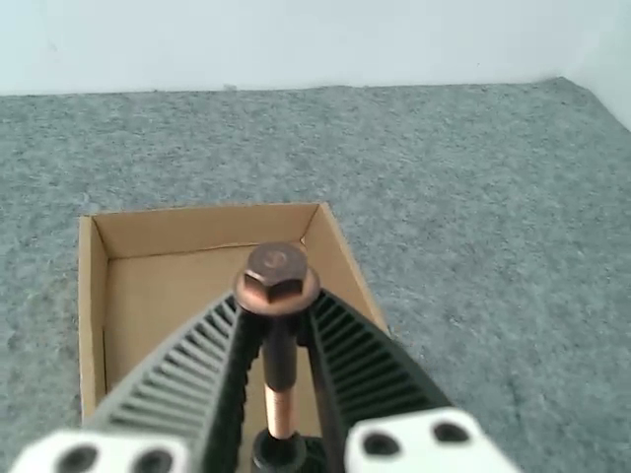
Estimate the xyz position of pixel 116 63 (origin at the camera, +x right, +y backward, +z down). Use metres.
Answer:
(-0.160, -0.358, -0.140)

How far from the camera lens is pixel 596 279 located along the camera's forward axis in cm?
35.6

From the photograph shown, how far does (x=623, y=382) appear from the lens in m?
0.297

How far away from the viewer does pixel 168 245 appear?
27.7cm

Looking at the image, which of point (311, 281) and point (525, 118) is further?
point (525, 118)

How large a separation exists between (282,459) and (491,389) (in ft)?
0.578

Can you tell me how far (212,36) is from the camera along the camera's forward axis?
1.224ft

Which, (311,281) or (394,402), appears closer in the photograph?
(394,402)

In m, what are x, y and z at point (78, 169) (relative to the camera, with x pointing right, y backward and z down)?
(-0.166, -0.311, -0.047)

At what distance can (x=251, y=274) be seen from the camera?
4.04 inches

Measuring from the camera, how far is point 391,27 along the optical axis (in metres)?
0.433

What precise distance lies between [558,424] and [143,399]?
267 mm

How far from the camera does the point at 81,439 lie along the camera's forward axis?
2.82 inches

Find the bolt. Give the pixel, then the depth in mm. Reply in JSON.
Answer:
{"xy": [277, 281], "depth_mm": 100}

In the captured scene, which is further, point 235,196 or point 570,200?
point 570,200

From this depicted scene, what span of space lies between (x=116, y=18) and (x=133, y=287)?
0.210 m

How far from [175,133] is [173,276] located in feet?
0.462

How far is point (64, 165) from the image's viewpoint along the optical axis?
1.020ft
